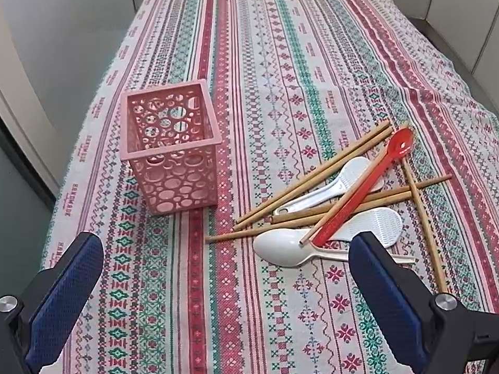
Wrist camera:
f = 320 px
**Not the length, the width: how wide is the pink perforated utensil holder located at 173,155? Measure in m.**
Approximately 0.076 meters.

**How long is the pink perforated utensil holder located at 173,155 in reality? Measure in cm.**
Roughly 12.1 centimeters at its longest.

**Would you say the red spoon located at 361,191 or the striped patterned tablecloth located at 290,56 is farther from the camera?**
The striped patterned tablecloth is the farther one.

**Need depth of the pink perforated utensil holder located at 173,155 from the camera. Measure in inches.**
That's 9.6 inches.

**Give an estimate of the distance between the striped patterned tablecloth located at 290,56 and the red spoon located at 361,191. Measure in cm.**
roughly 27.0 centimeters

